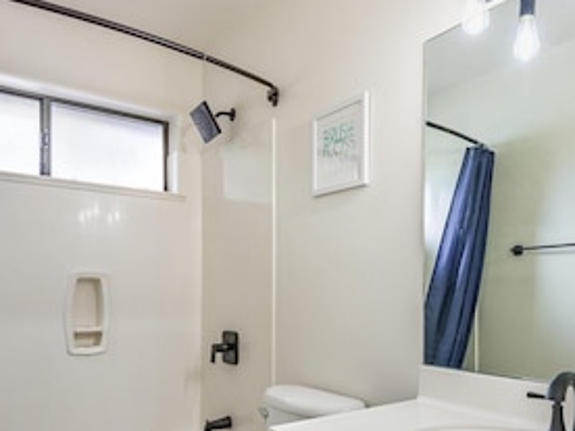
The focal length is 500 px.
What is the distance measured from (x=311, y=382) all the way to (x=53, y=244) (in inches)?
54.8

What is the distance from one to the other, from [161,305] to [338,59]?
1521 millimetres

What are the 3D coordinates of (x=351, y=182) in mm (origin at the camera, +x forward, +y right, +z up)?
(1799, 231, 99)

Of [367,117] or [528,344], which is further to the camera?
[367,117]

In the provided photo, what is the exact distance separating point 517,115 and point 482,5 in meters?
0.31

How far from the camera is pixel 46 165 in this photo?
260 cm

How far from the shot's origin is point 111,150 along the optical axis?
2.80 m

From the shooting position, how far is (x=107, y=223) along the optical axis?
2563 millimetres

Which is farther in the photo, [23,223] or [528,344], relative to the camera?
[23,223]

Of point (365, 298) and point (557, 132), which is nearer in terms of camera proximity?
point (557, 132)

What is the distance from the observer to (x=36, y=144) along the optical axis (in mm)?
2599

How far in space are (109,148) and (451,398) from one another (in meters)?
2.20

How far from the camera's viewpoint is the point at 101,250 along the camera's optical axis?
99.4 inches

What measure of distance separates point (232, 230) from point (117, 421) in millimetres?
1127

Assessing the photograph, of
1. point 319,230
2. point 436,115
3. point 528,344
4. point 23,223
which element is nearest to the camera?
point 528,344

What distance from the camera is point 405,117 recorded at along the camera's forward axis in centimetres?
164

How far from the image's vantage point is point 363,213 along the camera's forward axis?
1757 mm

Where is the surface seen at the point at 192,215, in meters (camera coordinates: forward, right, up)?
(2.83, -0.51, -0.03)

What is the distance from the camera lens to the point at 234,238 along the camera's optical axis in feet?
8.21

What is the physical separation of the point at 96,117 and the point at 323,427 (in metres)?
2.21

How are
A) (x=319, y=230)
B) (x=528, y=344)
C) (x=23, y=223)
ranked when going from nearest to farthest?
(x=528, y=344) → (x=319, y=230) → (x=23, y=223)

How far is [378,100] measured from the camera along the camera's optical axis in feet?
5.76

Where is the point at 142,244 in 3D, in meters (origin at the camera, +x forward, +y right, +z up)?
(2.64, -0.74, -0.18)
